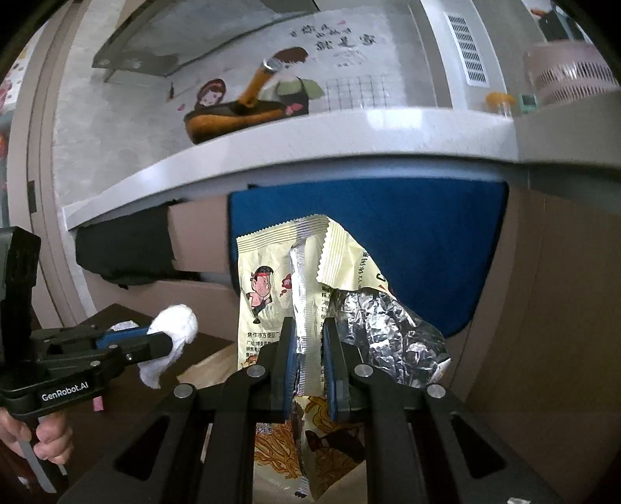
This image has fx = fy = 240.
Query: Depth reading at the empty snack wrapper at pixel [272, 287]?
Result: 14.4 centimetres.
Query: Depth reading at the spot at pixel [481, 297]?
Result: 27.1 centimetres.
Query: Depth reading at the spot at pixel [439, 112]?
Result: 19.4 centimetres.
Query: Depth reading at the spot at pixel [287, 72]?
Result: 72.3 centimetres.
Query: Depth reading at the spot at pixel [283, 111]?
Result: 56.2 centimetres.
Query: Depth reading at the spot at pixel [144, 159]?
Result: 98.8 centimetres.
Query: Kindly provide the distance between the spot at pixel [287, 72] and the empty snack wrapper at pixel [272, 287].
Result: 95.8 centimetres.
